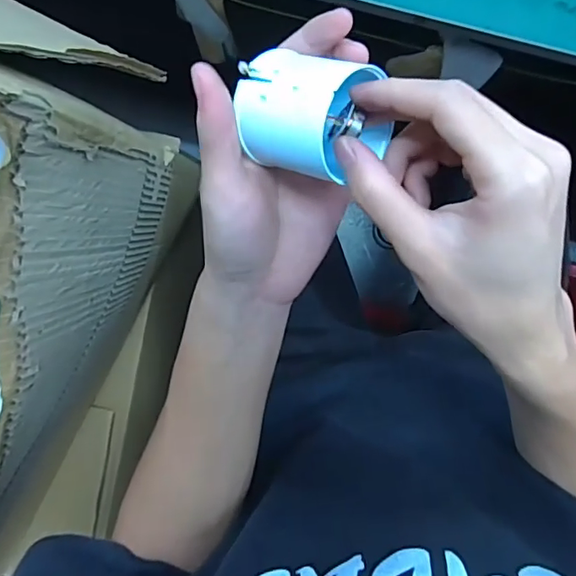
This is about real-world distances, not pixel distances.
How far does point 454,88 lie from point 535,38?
21.9cm

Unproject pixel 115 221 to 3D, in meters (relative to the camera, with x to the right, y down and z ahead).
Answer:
(-0.130, -0.055, 0.391)

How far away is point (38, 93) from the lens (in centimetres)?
22.9

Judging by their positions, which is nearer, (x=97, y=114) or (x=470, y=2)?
(x=97, y=114)

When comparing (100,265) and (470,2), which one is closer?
(470,2)

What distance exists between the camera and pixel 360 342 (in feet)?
1.72

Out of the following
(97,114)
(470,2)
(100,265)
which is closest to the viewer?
(97,114)

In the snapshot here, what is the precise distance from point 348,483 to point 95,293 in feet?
0.74

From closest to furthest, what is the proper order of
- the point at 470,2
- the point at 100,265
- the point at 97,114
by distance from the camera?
the point at 97,114
the point at 470,2
the point at 100,265

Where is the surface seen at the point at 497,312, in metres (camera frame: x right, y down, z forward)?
(0.084, 0.007, 0.207)

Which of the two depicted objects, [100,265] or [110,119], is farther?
[100,265]

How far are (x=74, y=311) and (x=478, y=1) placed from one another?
361 millimetres

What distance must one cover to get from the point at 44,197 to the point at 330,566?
24.4cm

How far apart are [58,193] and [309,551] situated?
239mm

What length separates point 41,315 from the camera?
32.6 centimetres

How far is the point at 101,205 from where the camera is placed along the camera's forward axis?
0.35 meters

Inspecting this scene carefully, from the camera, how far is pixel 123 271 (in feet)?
1.46

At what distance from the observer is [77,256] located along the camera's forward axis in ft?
1.14

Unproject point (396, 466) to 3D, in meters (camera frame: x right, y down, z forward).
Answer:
(0.073, 0.112, 0.362)

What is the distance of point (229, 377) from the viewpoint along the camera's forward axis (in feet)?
0.99

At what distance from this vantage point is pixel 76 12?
1.01 metres

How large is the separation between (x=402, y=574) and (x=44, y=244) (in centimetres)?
25.5

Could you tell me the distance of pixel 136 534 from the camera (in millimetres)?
352
